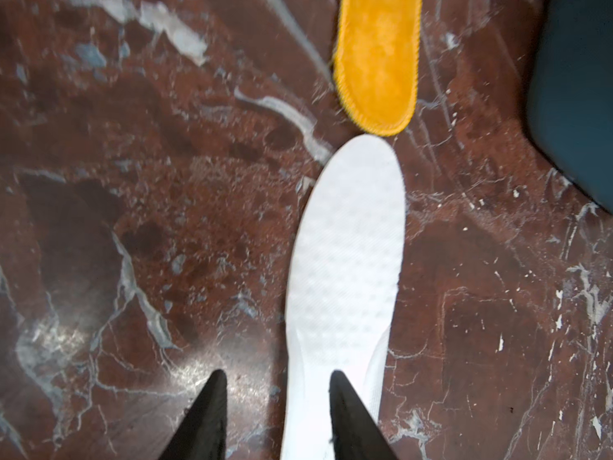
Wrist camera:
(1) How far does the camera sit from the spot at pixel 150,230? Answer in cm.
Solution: About 11.9 centimeters.
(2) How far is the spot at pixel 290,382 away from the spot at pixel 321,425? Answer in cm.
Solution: About 3.3 centimeters.
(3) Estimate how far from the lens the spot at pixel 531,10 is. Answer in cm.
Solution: About 24.1 centimeters.
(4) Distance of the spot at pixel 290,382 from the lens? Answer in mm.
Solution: About 144 millimeters.
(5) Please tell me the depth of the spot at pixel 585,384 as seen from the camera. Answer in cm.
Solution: About 29.9 centimeters.
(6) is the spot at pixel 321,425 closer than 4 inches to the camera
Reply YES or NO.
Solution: NO.
